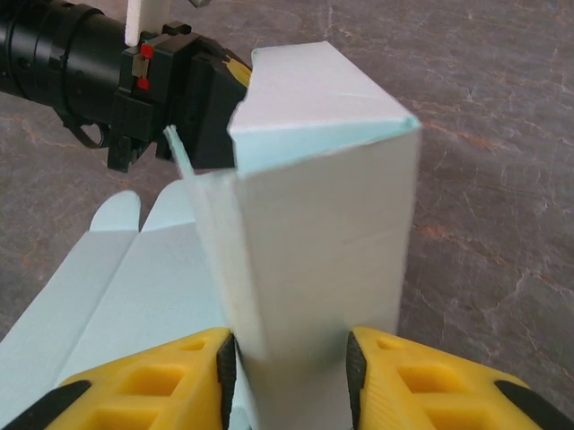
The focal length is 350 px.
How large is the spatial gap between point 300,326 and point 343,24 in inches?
16.74

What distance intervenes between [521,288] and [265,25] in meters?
0.41

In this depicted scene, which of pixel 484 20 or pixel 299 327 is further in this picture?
pixel 484 20

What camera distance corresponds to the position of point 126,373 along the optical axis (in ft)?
0.22

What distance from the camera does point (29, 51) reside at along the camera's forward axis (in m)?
0.17

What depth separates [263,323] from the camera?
0.284 feet

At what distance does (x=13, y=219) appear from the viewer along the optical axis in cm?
32.1

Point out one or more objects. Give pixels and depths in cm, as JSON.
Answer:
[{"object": "paper box", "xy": [323, 224], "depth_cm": 8.0}]

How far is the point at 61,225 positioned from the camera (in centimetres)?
30.9

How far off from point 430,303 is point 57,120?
1.411 feet

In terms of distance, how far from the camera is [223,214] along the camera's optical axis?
74 mm

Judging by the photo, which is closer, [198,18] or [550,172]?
[550,172]

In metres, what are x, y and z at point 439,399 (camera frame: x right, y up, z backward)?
(0.025, -0.032, -0.059)

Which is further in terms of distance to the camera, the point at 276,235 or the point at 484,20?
the point at 484,20

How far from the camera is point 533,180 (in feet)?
0.87

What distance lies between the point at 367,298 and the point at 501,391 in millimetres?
39

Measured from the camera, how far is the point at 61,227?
30.7cm

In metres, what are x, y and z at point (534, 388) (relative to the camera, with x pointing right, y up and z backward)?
(0.135, -0.097, -0.191)
